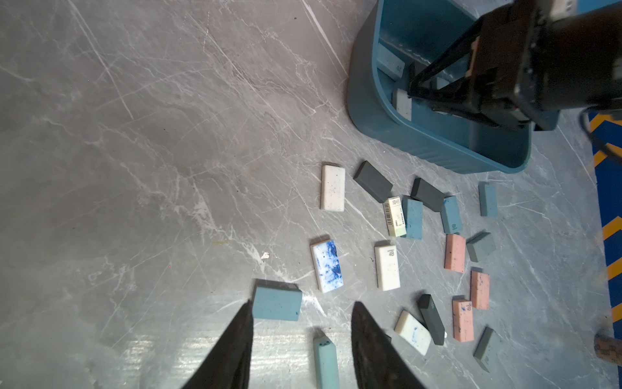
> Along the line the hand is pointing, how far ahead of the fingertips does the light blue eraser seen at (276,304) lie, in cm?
6.9 cm
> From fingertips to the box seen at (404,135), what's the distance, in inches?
7.6 in
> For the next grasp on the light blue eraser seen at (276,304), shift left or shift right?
Left
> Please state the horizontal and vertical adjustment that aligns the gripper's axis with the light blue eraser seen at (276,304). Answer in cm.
Left by 2.5 cm, down by 8.6 cm
